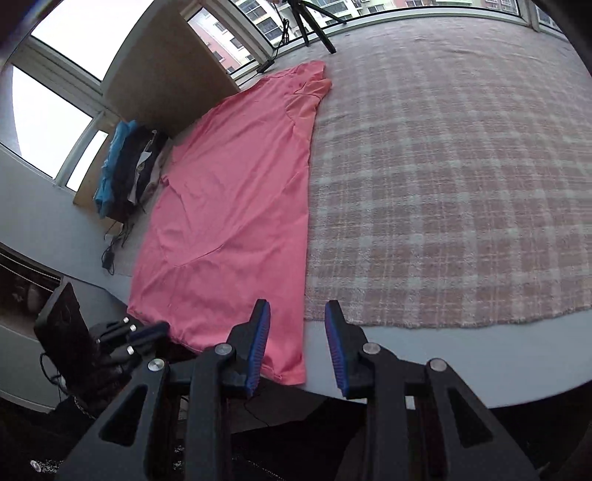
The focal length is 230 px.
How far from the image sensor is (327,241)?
0.211 m

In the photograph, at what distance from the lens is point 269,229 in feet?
0.842

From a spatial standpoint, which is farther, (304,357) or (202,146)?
(202,146)

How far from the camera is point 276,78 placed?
0.410m

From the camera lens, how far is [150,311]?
355mm

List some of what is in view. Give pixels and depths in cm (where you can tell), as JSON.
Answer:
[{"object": "pink short-sleeved shirt", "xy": [237, 207], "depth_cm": 30.4}, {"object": "tan box-like board", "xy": [163, 70]}, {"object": "wide grey desk", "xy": [426, 355], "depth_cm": 13.2}, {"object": "pink-and-white checked woven cloth", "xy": [463, 178], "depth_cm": 15.6}]

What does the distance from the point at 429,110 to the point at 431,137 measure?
0.048 m

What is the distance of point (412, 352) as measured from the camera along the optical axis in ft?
0.455

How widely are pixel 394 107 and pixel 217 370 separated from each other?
0.996 ft

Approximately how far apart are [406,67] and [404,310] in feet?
1.143

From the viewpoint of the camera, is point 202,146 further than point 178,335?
Yes

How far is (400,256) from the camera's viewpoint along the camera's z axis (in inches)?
6.68

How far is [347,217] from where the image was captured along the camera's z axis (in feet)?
0.686

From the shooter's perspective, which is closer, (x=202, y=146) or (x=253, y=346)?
(x=253, y=346)

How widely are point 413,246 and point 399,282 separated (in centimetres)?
3.1

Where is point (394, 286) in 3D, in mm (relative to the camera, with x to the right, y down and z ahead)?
(76, 31, 165)

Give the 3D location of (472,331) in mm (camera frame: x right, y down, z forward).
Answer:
(126, 60, 119)

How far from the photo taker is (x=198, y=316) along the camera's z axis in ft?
0.900
